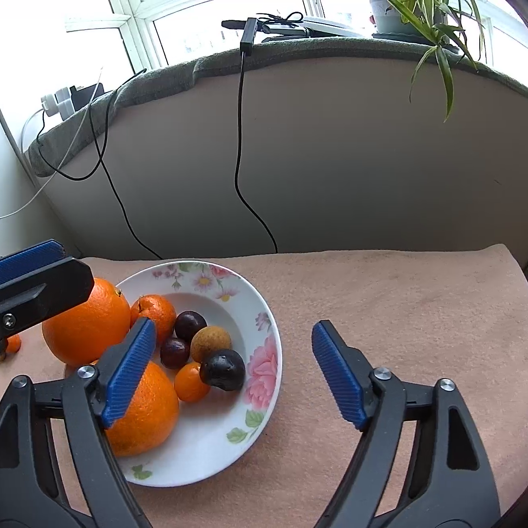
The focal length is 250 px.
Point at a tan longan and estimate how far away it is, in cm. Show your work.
Location: (211, 344)
Edge pixels: (189, 351), (228, 333)
Size in the image = sqrt((228 - 189)^2 + (351 - 333)^2) = 43 px
Actual size ≈ 2.9 cm
Distance = focal length * actual size / size in the image = 250 * 2.9 / 43 = 16.9 cm
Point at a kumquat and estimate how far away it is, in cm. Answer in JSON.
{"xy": [190, 382], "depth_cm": 14.4}
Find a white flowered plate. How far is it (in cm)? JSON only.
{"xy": [263, 313], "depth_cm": 15.9}
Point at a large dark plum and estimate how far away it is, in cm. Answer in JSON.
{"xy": [223, 370], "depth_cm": 13.5}
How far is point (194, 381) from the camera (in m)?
0.144
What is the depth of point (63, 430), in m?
0.147
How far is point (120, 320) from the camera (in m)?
0.158
